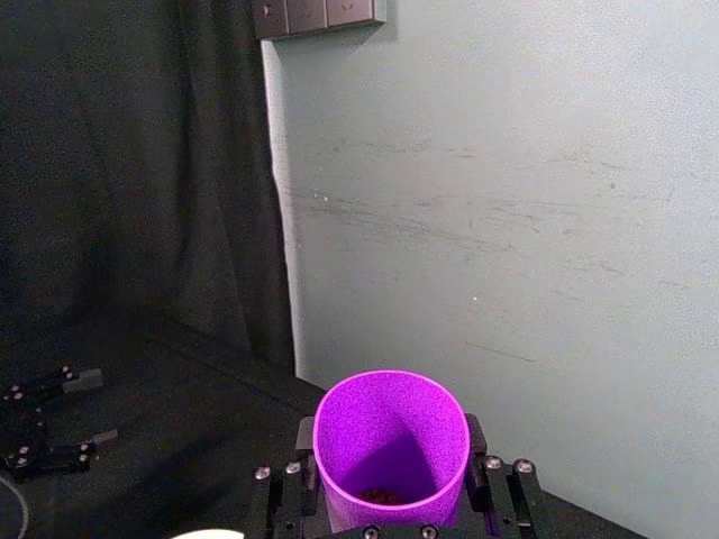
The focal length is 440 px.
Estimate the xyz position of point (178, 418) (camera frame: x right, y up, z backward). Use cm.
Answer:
(-22.8, -18.8, -55.6)

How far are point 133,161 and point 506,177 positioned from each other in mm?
630

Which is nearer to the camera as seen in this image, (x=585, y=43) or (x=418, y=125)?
(x=585, y=43)

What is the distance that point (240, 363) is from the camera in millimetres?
665

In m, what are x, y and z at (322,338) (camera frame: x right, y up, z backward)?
(-0.082, -0.157, -1.014)

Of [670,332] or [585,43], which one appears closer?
[585,43]

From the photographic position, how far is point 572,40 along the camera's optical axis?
54.6 centimetres

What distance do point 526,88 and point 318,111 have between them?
0.377m

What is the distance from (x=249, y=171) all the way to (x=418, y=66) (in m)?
0.378

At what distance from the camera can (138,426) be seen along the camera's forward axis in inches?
21.39

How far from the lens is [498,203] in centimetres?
66.8

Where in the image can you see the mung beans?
[382,494]

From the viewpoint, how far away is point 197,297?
90.9 centimetres

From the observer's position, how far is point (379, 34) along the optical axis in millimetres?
700

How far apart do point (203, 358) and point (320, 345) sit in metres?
0.381

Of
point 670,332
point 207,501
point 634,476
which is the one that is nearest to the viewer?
point 207,501

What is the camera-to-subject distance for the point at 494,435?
81.1 cm

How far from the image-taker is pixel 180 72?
0.778 meters
